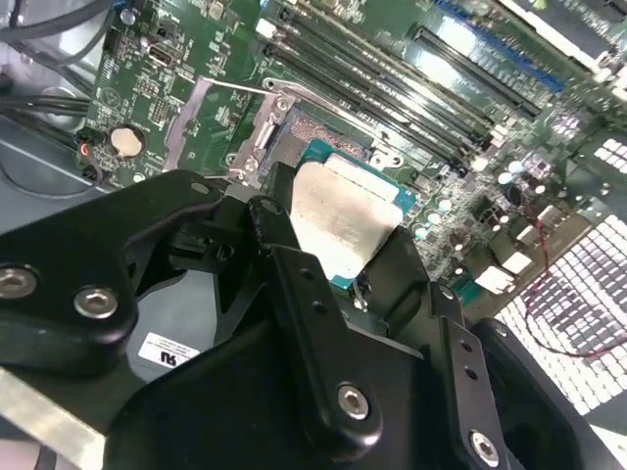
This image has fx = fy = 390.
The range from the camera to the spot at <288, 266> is 0.09 m.
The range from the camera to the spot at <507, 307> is 0.27 m.
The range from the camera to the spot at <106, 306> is 0.06 m.
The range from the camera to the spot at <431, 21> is 0.21 m.
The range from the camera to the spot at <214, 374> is 0.07 m.
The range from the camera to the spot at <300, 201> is 0.14 m.
